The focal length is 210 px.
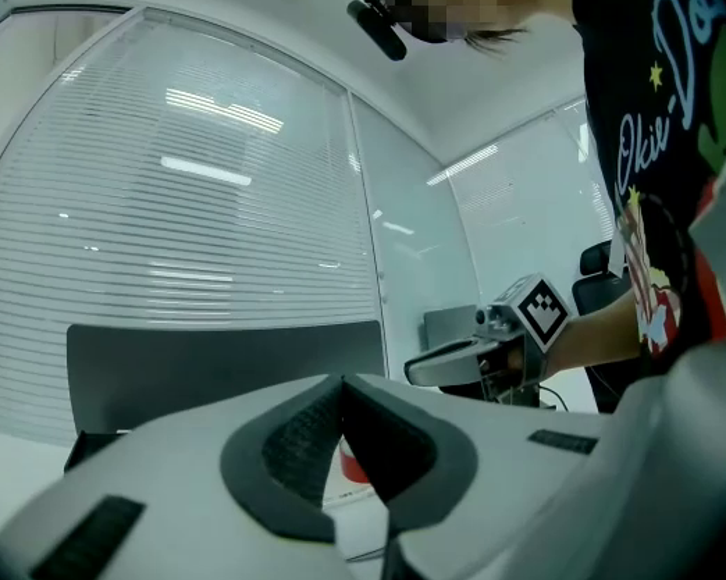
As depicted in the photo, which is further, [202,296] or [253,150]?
[253,150]

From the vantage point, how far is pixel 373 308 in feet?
2.345

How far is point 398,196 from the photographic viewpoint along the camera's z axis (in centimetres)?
98.9

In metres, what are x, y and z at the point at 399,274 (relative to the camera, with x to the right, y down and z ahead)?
(0.151, -0.062, 0.856)

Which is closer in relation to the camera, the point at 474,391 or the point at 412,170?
the point at 474,391

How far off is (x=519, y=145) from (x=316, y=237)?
1904 mm

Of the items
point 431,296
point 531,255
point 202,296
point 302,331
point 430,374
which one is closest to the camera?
point 430,374

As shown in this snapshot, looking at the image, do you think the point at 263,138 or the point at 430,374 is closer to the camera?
the point at 430,374

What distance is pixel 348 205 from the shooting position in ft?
2.377

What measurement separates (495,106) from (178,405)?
8.704ft

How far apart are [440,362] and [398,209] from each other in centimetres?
88.3

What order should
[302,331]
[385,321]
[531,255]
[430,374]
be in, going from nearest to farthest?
1. [430,374]
2. [302,331]
3. [385,321]
4. [531,255]

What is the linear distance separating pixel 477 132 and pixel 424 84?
1.024 metres

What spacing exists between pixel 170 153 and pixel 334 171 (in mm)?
541

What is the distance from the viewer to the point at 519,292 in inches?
7.99

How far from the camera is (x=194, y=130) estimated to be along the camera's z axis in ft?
1.211

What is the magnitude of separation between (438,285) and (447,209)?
73.0 centimetres

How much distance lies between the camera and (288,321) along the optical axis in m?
0.497

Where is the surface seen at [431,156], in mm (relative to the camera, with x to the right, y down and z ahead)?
(623, -1152, 1595)

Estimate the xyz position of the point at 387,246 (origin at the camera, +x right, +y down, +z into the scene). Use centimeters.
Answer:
(9.9, -17.3, 83.2)

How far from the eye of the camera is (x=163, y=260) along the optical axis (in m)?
0.320

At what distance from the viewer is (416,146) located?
1.401 m

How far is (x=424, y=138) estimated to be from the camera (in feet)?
5.037
